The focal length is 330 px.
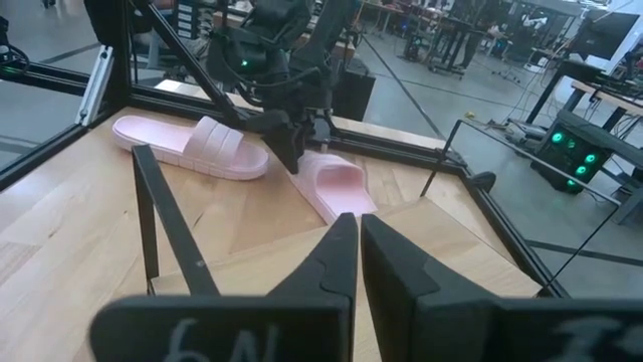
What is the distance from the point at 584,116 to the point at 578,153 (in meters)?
0.752

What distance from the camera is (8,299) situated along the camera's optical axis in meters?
0.280

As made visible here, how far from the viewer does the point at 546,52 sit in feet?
13.264

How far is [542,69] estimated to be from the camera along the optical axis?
4086mm

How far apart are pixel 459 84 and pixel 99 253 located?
500.8cm

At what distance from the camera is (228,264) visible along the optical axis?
311mm

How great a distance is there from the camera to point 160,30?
1.794ft

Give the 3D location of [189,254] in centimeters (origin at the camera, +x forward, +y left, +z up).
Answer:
(14.5, 5.9, -3.5)

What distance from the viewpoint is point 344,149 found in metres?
0.668

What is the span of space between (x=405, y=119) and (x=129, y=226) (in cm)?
310.8

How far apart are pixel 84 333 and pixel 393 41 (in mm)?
5074

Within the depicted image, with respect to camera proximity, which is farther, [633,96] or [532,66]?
[532,66]

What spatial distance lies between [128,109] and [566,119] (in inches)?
145.03

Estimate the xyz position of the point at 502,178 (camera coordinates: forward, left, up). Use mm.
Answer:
(2860, -1623, -12)

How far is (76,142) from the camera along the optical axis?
19.25 inches

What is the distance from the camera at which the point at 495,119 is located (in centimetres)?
385.9

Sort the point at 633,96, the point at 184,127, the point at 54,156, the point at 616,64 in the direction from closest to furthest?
the point at 54,156 → the point at 184,127 → the point at 633,96 → the point at 616,64

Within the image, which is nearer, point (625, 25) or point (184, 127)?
point (184, 127)

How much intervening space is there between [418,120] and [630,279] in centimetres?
201.9

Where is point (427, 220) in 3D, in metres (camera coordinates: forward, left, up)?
(0.456, -0.151, -0.061)

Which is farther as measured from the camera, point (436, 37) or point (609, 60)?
point (436, 37)

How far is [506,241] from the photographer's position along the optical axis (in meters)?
0.526

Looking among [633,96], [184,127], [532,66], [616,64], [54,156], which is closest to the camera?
[54,156]
